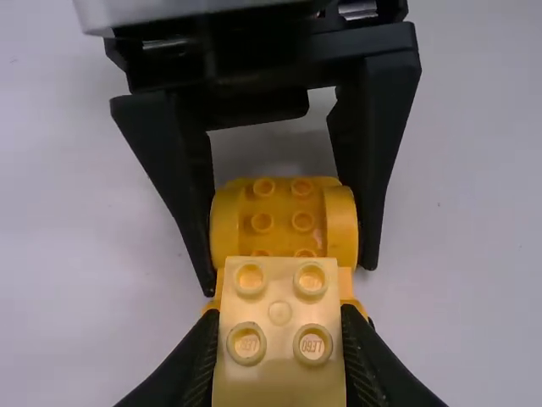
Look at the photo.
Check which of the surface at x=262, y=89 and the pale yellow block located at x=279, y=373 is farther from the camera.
surface at x=262, y=89
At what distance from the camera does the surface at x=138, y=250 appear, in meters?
0.157
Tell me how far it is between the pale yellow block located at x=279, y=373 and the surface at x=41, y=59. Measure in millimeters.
273
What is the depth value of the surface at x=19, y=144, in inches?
7.7
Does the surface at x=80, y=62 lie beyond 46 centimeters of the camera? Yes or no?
No.
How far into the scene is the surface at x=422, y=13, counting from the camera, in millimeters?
240
